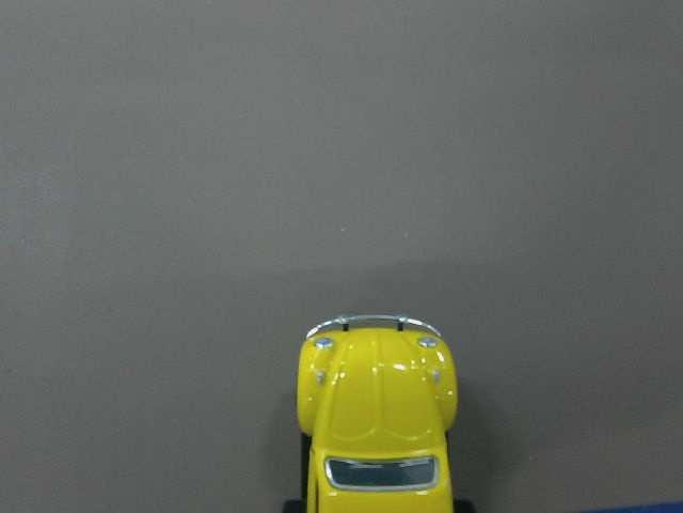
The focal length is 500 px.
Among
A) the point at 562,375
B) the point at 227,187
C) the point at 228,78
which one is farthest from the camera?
the point at 228,78

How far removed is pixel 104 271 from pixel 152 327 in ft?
0.100

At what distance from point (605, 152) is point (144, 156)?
20.7 centimetres

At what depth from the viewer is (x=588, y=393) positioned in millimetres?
187

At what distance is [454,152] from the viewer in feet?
0.731

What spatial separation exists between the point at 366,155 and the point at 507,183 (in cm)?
6.3

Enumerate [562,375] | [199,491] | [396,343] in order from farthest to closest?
[562,375]
[199,491]
[396,343]

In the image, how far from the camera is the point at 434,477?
12.3cm

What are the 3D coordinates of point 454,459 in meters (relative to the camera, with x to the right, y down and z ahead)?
(0.040, 0.071, 0.176)

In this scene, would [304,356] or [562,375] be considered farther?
[562,375]

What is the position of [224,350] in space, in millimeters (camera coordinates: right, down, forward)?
(-44, 34, 185)

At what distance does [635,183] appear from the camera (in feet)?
0.730

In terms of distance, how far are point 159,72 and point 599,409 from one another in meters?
0.235

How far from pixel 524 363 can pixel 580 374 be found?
0.022 meters

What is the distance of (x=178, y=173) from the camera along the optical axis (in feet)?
0.691

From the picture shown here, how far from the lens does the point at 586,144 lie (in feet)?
0.751

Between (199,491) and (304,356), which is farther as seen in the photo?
(199,491)

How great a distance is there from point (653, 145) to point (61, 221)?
0.864 ft

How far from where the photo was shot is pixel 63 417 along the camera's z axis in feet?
0.568

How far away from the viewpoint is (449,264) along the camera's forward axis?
0.667ft

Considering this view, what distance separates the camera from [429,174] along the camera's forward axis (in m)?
0.218

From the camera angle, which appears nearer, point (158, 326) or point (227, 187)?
point (158, 326)

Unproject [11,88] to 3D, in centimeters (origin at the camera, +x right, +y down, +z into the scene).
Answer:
(-14.8, -7.6, 22.1)
